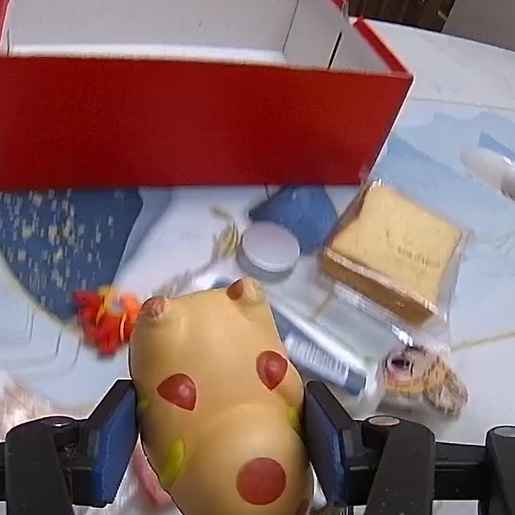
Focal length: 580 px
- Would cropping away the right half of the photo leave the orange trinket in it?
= yes
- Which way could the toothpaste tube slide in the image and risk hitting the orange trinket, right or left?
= left
